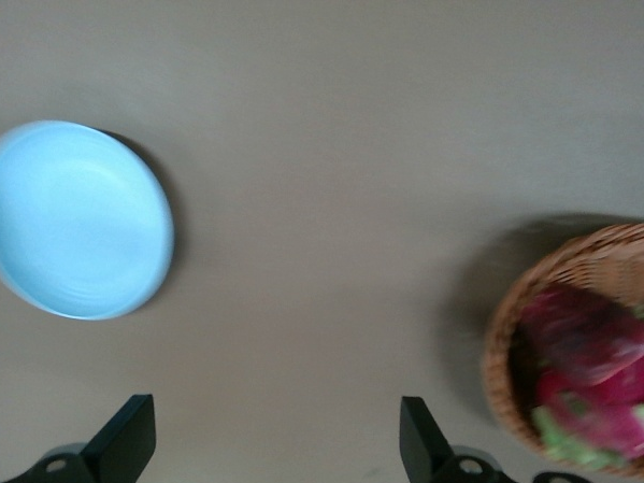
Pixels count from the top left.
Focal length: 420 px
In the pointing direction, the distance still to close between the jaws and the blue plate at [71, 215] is twenty-seven centimetres.
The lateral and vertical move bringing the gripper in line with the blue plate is twenty-three centimetres left and nine centimetres up.
